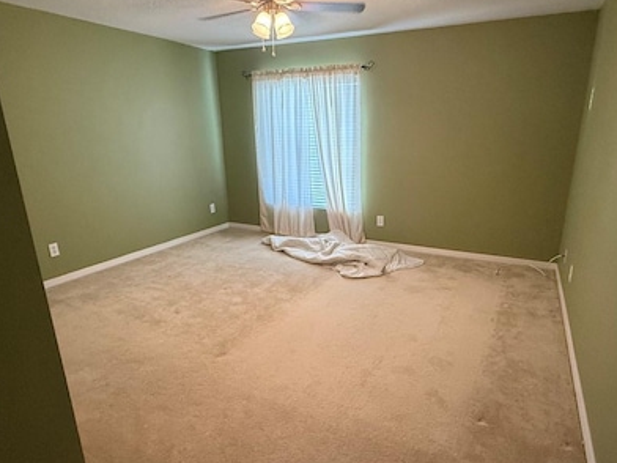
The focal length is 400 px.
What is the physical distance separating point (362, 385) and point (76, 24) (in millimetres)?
3704

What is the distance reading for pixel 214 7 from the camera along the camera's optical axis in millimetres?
3052

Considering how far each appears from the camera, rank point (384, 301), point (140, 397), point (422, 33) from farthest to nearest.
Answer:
point (422, 33) > point (384, 301) > point (140, 397)

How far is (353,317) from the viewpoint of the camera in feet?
9.38

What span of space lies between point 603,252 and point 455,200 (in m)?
2.16

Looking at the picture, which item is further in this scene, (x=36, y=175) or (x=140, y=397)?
(x=36, y=175)

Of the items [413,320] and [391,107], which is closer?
[413,320]

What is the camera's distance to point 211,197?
5123 mm

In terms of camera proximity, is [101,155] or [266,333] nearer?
[266,333]

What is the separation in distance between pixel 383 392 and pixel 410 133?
2.76 m

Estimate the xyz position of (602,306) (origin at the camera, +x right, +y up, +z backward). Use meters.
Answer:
(1.32, -0.34, -1.72)

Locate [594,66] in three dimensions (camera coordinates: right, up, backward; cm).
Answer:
(214, 122, -298)

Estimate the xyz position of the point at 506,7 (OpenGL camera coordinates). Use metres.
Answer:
(1.48, 1.67, -3.03)

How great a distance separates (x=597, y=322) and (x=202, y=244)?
12.8ft

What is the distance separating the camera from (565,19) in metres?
3.21

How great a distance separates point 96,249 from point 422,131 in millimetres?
3384

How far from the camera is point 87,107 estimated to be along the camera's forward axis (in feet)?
12.1

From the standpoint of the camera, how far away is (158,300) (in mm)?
3258

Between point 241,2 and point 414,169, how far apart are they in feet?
7.15

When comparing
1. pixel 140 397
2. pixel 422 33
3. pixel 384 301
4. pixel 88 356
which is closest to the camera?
pixel 140 397

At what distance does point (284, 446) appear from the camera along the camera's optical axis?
1.70m

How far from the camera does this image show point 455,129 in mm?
3800

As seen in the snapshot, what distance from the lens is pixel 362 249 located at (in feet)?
13.1
